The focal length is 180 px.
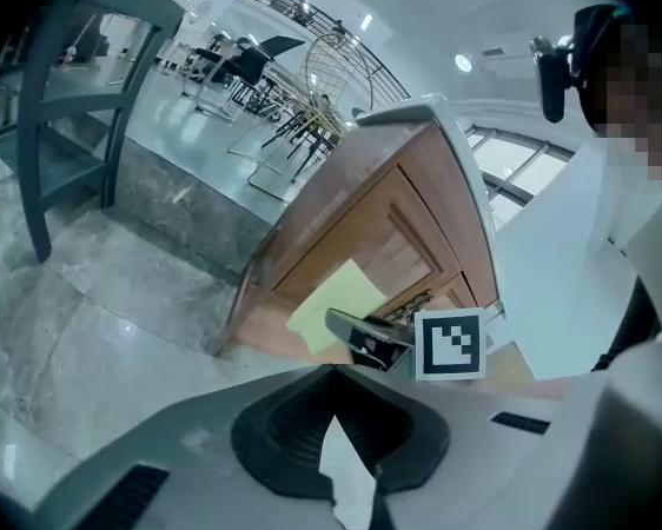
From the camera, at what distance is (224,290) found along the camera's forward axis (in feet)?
2.12

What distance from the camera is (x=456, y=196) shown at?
0.744 feet

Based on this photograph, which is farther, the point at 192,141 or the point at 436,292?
the point at 192,141

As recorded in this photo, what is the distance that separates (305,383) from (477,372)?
0.485 ft

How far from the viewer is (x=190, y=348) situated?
1.404 feet

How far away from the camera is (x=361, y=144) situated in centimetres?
31.6

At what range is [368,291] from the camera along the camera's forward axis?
226 millimetres

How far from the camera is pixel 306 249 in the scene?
0.864 ft

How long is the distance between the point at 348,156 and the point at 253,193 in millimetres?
509

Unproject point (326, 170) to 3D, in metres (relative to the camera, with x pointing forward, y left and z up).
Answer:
(0.411, 0.010, 0.233)

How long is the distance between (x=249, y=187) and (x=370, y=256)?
66.6 cm

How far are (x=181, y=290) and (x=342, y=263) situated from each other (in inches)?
23.61

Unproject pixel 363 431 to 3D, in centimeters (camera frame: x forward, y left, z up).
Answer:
(6.9, -1.7, -8.6)

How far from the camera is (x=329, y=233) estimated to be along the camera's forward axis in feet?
0.83

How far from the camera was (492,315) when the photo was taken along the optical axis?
66.50 inches

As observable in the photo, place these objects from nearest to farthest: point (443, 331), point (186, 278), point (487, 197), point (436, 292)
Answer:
point (443, 331), point (487, 197), point (436, 292), point (186, 278)

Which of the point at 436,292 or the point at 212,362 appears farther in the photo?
the point at 212,362

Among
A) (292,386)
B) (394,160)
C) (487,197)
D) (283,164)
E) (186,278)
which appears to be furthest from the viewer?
(283,164)

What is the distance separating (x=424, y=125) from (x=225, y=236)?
0.69m

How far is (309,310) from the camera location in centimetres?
24.9

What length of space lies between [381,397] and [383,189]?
0.739ft

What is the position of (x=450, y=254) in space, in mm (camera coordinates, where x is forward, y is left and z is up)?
(300, -225, 22)

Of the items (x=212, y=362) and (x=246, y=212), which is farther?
(x=246, y=212)
